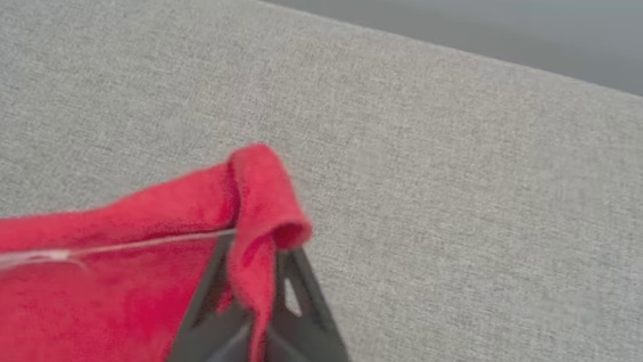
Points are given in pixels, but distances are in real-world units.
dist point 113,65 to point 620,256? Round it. around 27 cm
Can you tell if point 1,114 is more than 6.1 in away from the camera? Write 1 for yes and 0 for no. 1
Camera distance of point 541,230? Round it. around 28 cm
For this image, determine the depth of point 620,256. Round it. around 29 cm
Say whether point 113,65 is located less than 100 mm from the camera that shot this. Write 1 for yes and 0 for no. 0
